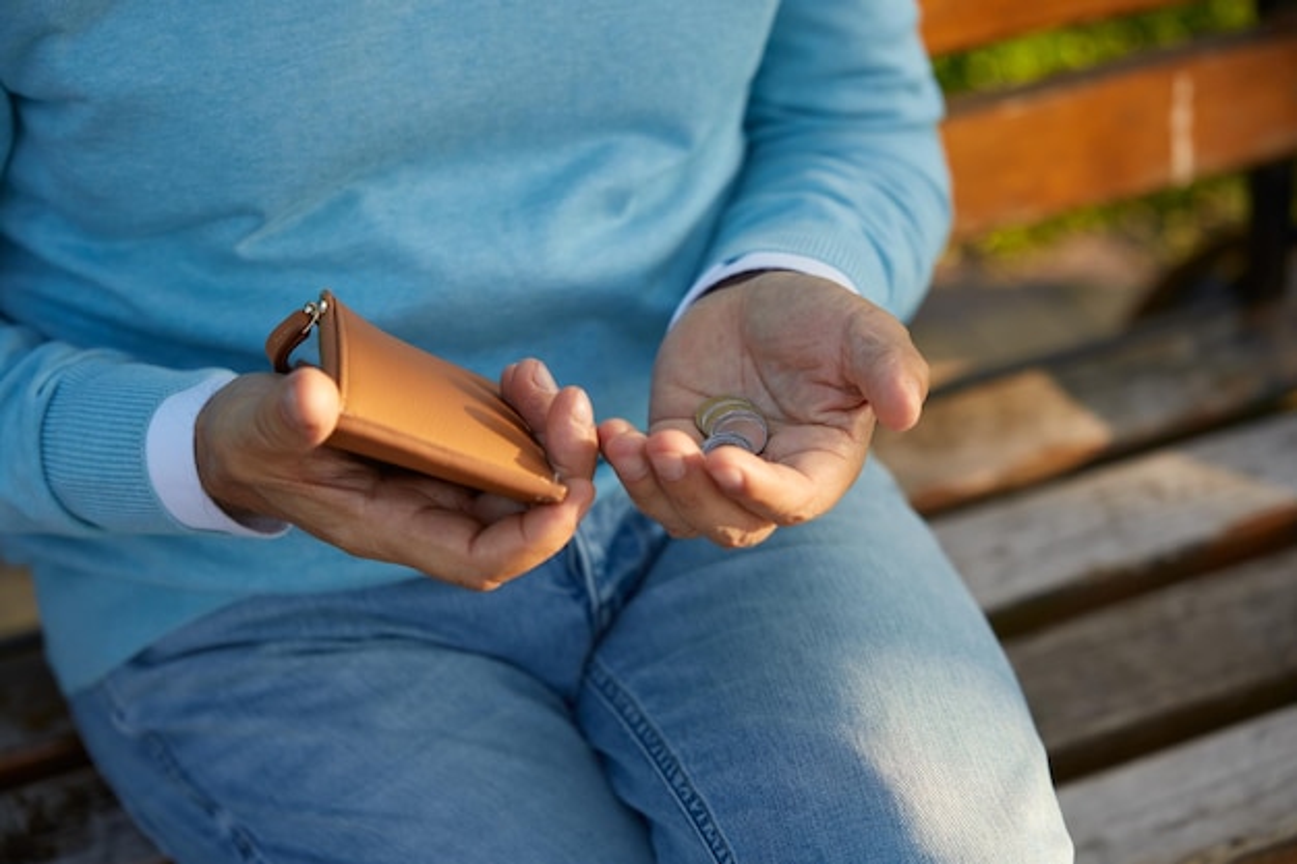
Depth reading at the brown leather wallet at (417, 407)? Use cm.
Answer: approx. 92.2 centimetres
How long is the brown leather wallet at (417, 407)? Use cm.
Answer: approx. 12.5 centimetres
